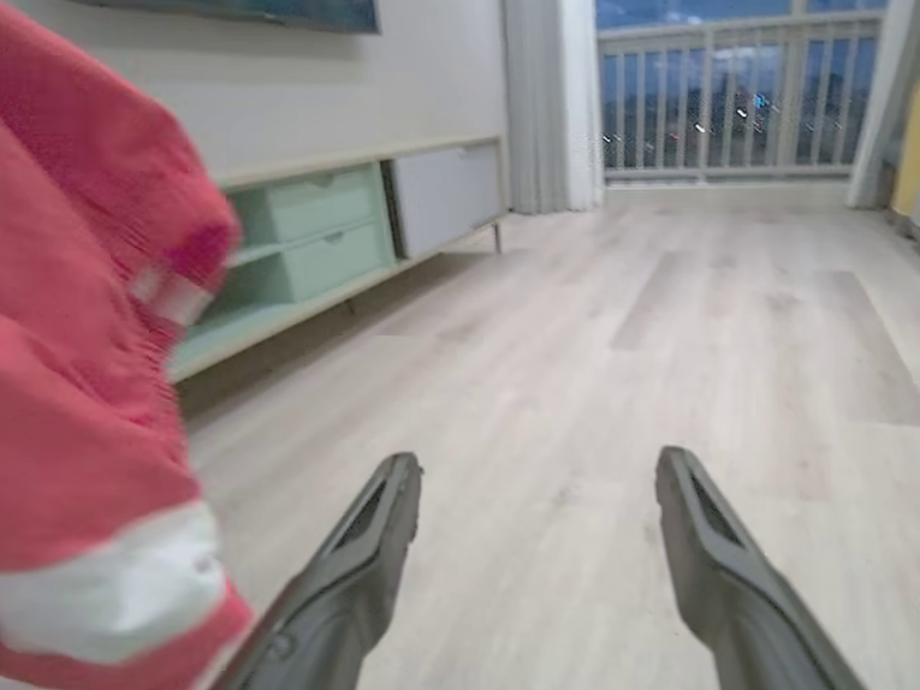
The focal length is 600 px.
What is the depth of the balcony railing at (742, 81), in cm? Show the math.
True span ≈ 94.9 cm
Edge pixels: (739, 20), (748, 177)
Span in the image = √((748 - 739)² + (177 - 20)²) = 157 px
Distance = focal length · true span / span in the image = 600 · 94.9 / 157 = 362.7 cm
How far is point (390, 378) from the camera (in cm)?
159.5
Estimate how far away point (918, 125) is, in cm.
259.9
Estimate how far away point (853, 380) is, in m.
1.42
